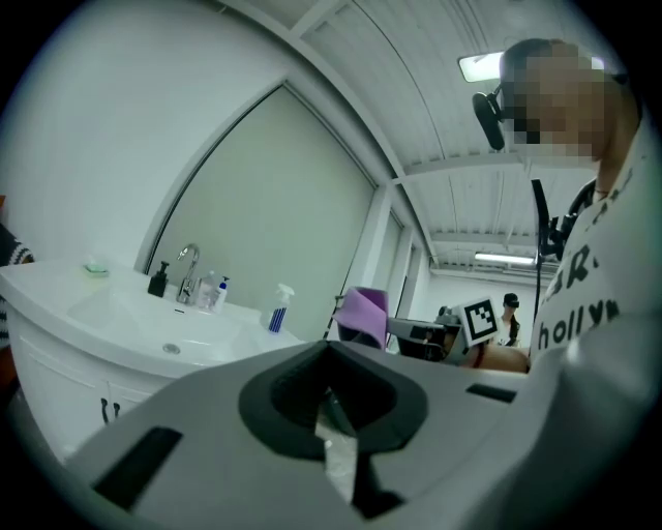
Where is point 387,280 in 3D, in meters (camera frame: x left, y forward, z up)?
(-0.904, 2.309, -0.232)

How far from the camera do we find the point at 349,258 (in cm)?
167.3

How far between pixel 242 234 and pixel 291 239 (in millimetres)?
362

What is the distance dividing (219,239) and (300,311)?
2.747ft

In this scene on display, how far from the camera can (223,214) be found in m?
0.81

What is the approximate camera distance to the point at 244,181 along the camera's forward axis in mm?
863

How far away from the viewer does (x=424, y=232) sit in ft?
8.67

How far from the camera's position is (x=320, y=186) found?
128.9 centimetres

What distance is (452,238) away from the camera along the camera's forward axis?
100.03 inches

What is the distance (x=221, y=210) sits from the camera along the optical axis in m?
0.80

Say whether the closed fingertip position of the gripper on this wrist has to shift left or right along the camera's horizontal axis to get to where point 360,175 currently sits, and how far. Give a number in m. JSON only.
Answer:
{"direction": "right", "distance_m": 0.368}

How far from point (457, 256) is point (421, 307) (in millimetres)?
1494

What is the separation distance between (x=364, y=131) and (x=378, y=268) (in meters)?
1.68

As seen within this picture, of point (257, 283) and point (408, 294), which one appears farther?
point (408, 294)

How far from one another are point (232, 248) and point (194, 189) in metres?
0.41

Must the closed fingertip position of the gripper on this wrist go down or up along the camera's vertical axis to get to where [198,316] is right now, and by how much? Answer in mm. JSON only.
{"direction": "down", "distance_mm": 165}

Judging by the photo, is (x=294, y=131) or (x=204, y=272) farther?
(x=294, y=131)

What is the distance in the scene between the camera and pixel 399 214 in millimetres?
2321

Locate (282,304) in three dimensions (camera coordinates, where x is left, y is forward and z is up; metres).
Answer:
(0.224, 0.735, -0.196)

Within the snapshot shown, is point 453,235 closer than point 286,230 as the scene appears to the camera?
No

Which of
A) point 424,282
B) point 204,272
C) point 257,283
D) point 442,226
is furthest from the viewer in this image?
point 424,282

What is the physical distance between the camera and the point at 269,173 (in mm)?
968

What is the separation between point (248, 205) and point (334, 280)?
3.338ft

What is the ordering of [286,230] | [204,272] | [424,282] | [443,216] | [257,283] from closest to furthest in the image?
[204,272] < [257,283] < [286,230] < [443,216] < [424,282]

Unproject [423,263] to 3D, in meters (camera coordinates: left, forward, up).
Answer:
(-2.064, 3.088, 0.033)

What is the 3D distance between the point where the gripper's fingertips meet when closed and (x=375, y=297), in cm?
17.6

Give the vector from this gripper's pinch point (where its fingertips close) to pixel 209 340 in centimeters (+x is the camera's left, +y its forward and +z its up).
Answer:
(53.0, 43.7, -27.6)
